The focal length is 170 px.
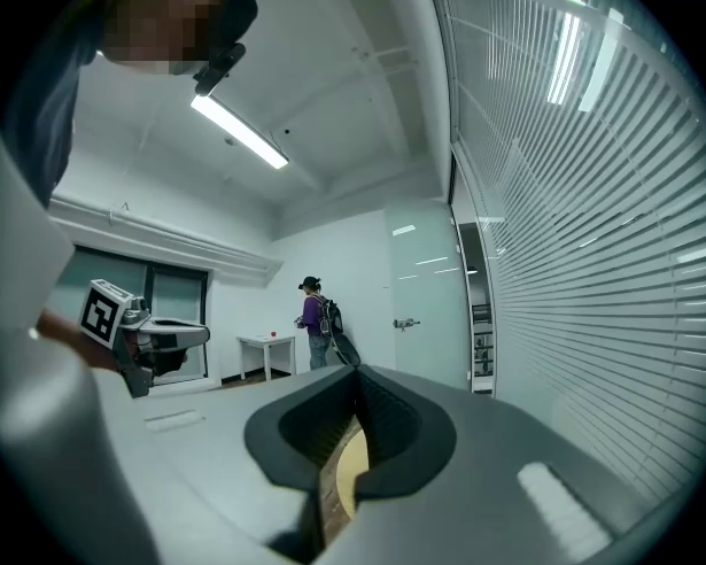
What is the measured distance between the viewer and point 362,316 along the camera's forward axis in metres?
2.23

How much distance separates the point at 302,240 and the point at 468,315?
2649mm

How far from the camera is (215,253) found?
2.23 meters

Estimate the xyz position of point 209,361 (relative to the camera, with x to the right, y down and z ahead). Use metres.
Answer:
(-2.216, 1.212, 2.105)

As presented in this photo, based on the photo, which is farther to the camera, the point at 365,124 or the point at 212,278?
the point at 212,278

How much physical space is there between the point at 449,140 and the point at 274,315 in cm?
328.9

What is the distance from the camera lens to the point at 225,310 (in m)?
2.39

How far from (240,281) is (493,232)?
3305 mm

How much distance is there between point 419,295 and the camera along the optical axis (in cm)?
154.1

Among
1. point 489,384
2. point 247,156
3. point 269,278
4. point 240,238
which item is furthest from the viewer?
point 269,278

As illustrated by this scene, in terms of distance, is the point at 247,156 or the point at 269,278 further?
the point at 269,278

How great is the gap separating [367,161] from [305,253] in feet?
5.88

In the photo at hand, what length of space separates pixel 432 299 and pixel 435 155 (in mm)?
1740

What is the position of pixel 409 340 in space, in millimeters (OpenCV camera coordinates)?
(497, 515, 1450)

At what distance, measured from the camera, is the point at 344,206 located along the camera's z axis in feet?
8.64

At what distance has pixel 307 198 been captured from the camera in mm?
3022

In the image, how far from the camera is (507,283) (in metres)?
0.68

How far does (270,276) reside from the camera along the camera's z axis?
10.095 feet

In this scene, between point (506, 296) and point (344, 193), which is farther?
point (344, 193)

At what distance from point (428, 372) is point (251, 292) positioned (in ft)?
9.69

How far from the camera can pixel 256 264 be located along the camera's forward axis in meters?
2.92

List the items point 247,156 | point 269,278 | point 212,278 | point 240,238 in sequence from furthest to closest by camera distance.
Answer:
point 269,278 > point 240,238 > point 212,278 > point 247,156

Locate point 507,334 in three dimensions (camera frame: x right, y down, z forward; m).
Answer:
(0.792, 0.270, 0.688)
